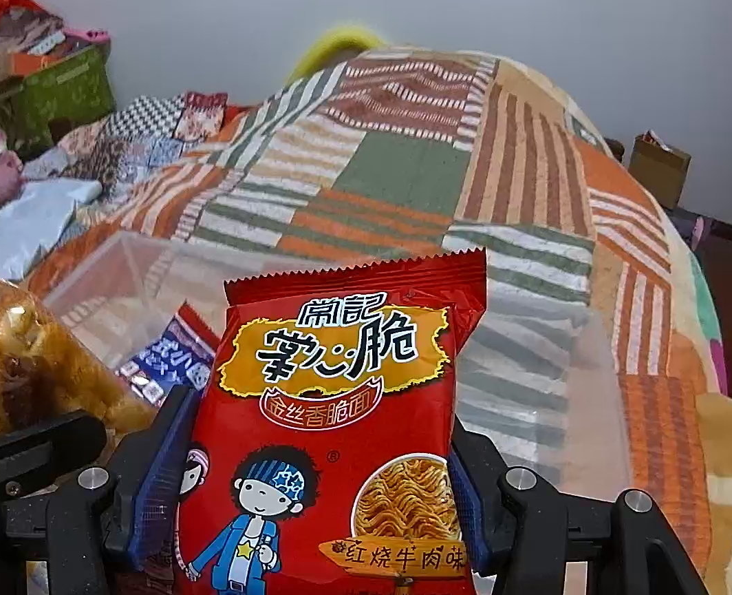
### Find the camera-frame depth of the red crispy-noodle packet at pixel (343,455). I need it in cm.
9.2 centimeters

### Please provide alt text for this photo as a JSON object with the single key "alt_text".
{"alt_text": "A gripper holds a snack packet in front of a translucent container, with a patchwork-patterned cover behind it."}

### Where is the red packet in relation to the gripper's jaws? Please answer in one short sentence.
The red packet is between the gripper's jaws.

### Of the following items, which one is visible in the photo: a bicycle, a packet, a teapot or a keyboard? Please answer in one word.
Packet

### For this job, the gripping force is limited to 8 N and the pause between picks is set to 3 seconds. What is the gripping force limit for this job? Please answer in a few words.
8 N

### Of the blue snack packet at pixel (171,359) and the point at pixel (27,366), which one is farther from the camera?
the blue snack packet

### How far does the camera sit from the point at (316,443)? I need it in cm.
9.5 centimeters

